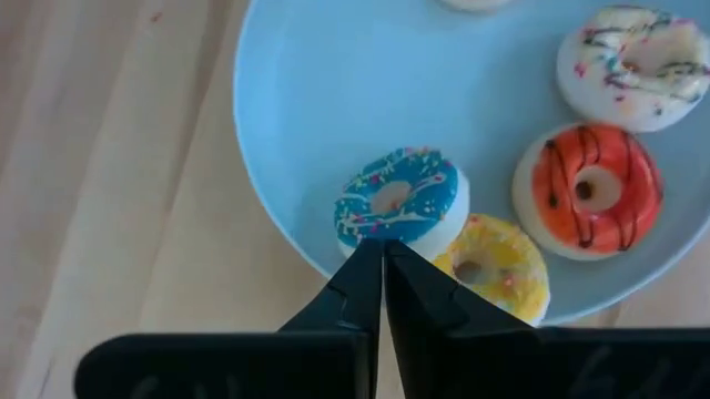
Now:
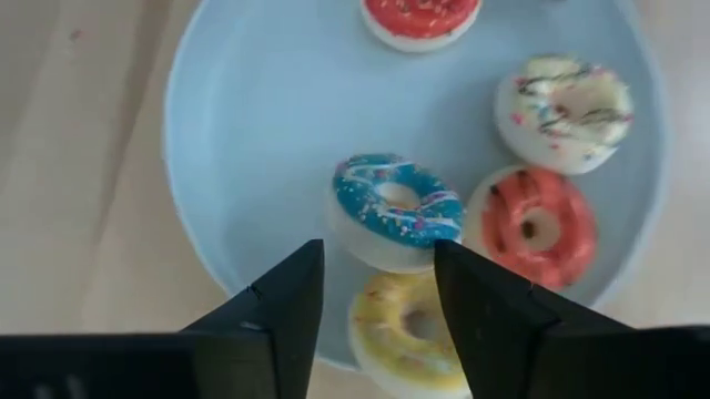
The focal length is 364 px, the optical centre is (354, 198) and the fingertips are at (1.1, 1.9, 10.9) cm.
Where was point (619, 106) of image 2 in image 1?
[699, 59]
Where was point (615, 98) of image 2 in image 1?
[695, 50]
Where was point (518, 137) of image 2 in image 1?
[580, 91]
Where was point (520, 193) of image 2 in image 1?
[579, 149]
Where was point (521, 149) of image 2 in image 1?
[583, 103]
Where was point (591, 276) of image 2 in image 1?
[655, 240]
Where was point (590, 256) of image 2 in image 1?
[653, 219]
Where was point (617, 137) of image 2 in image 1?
[696, 91]
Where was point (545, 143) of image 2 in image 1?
[609, 95]
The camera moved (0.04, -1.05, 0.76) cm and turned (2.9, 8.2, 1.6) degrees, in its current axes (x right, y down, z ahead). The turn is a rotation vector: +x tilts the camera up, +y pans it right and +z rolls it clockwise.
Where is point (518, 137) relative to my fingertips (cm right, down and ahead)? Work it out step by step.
In image 1: (580, 91)
Lens distortion: small
Corrected for the turn = (580, 91) rotated by (-2.9, -8.2, -1.6) degrees = (508, 113)
Shift in y = 113 − 137 = -24 px
Pixels from centre = 113 − 198 = -85 px
Depth = (focal length × move down − pixels from centre × move ahead) / shift = (364 × (-1.05) − (-85) × 0.76) / (-24) = (-382.2 − (-64.6)) / (-24) = -317.6 / (-24) = 13.2 cm
Right of the camera = (x − centre x) × depth / focal length = (518 − 354) × 13.2 / 364 = 5.9 cm
Down from the camera = (y − centre y) × depth / focal length = (137 − 198) × 13.2 / 364 = -2.2 cm
From the fingertips = (right, down, depth) − fingertips = (5.9, -2.2, 13.2) − (1.1, 1.9, 10.9) = (4.8, -4.1, 2.3) cm
Between the fingers? no
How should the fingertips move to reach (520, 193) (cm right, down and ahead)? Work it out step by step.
In image 1: (579, 149)
Lens distortion: small
Corrected for the turn = (579, 149) rotated by (-2.9, -8.2, -1.6) degrees = (510, 165)
Shift in y = 165 − 193 = -28 px
Pixels from centre = 165 − 198 = -33 px
Depth = (focal length × move down − pixels from centre × move ahead) / shift = (364 × (-1.05) − (-33) × 0.76) / (-28) = (-382.2 − (-25.08)) / (-28) = -357.12 / (-28) = 12.8 cm
Right of the camera = (x − centre x) × depth / focal length = (520 − 354) × 12.8 / 364 = 5.8 cm
Down from the camera = (y − centre y) × depth / focal length = (193 − 198) × 12.8 / 364 = -0.2 cm
From the fingertips = (right, down, depth) − fingertips = (5.8, -0.2, 12.8) − (1.1, 1.9, 10.9) = (4.7, -2.1, 1.9) cm
Between the fingers? no
